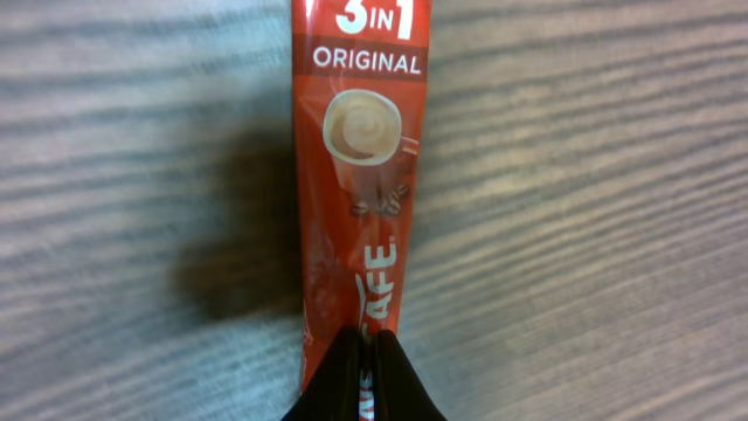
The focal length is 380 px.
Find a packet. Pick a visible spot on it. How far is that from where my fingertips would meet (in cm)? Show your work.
Where the fingertips would meet: pixel (370, 347), depth ~ 9.5 cm
Packet: pixel (359, 36), depth ~ 8.0 cm
Forward = object depth - fingertip depth = 8.0 - 9.5 = -1.5 cm
Right of the fingertips ~ -0.2 cm
Down from the fingertips ~ -7.1 cm
Distance = sqrt(forward**2 + right**2 + down**2) = sqrt((-1.5)**2 + (-0.2)**2 + (-7.1)**2) = 7.3 cm
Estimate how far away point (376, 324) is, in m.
0.090
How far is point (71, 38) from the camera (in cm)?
7.9
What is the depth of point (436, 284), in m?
0.110
